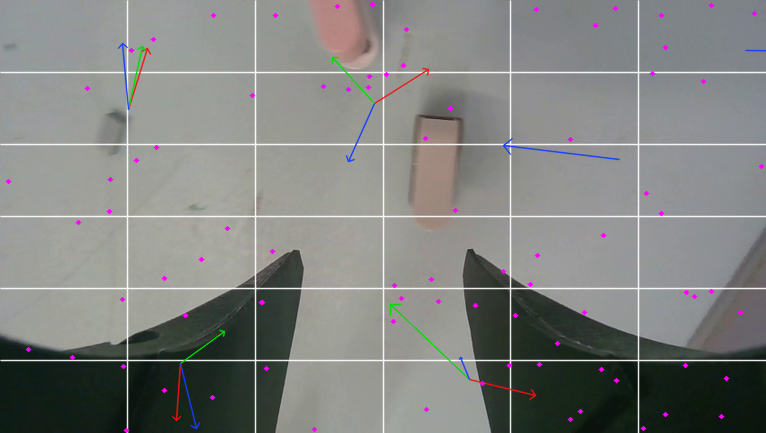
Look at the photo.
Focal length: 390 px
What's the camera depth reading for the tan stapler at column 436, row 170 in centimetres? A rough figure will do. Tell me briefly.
Roughly 21 centimeters from the viewpoint.

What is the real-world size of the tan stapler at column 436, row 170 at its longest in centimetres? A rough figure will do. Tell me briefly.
Somewhere around 6 centimeters.

